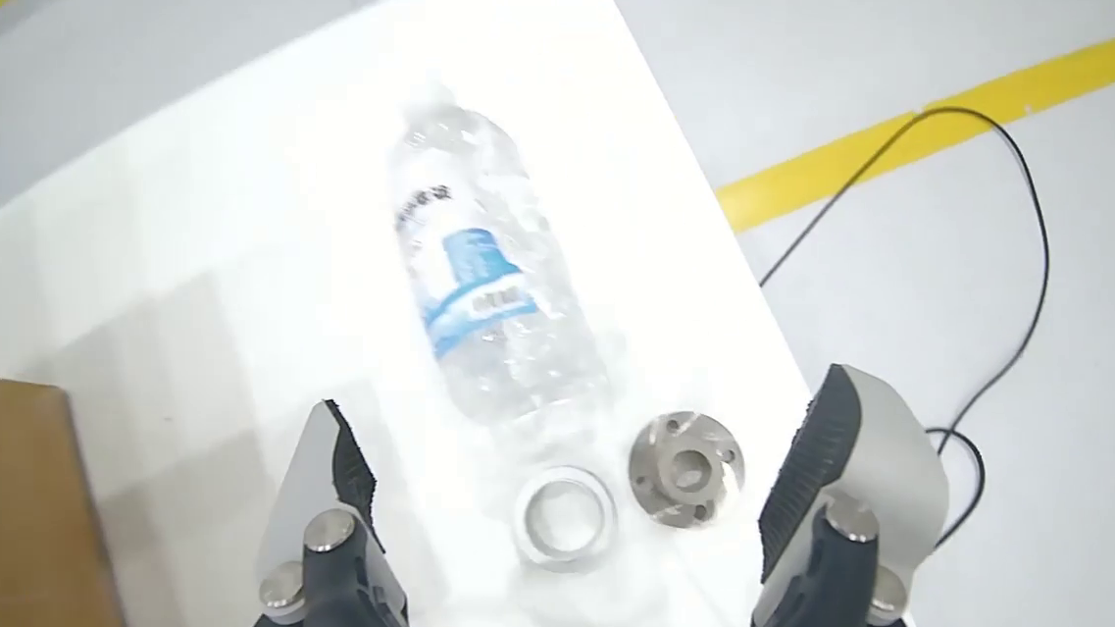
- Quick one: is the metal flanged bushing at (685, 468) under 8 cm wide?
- yes
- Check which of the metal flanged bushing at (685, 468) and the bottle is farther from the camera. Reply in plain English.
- The metal flanged bushing is more distant.
